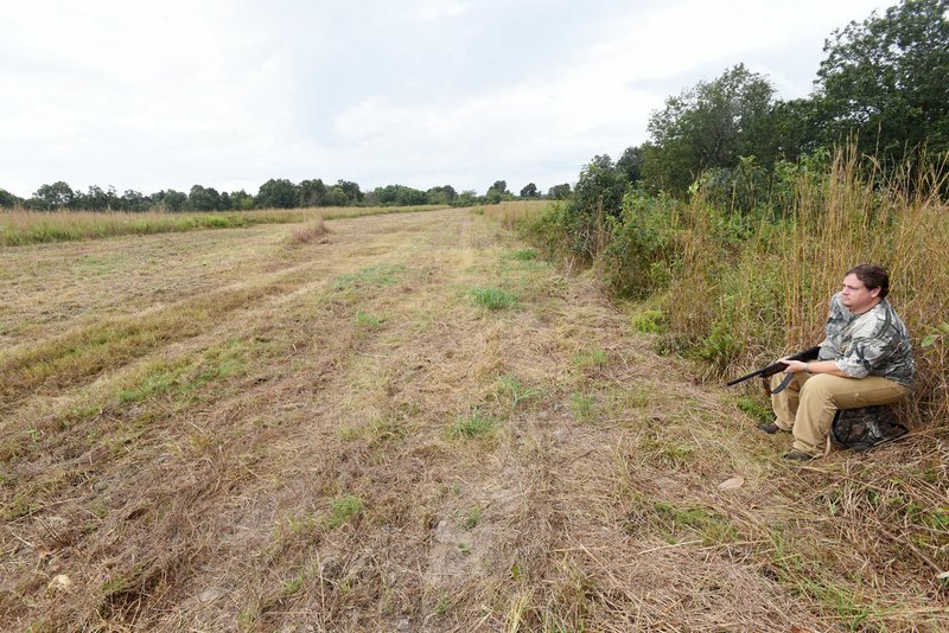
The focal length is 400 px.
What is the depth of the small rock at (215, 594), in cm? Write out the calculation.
Opposite edges: (200, 601), (227, 589)
Actual size ≈ 13.1 cm
Apparent size = √((227 − 200)² + (601 − 589)²) = 30 px
Distance = focal length × actual size ÷ apparent size = 400 × 13.1 ÷ 30 = 174.7 cm
